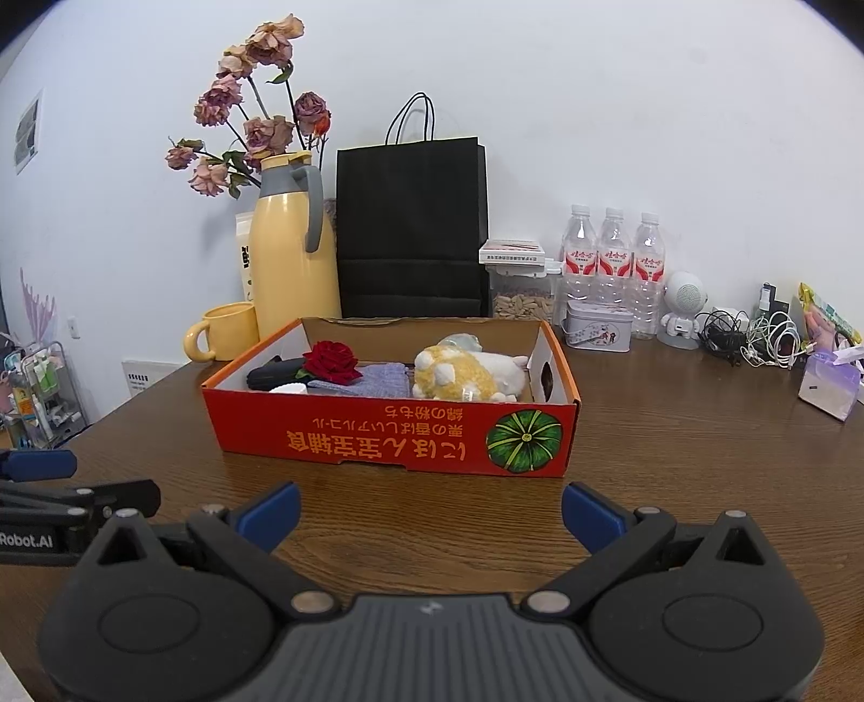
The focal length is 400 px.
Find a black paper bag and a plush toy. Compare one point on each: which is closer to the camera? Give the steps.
Black paper bag: at (412, 210), depth ≈ 60.7 cm
Plush toy: at (445, 371), depth ≈ 33.6 cm
Depths: 33.6 < 60.7
Closer: plush toy
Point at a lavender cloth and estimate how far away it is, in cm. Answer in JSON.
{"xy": [373, 383], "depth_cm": 41.4}
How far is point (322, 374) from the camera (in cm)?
37.7
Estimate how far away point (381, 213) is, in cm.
62.2
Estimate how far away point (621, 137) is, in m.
0.55
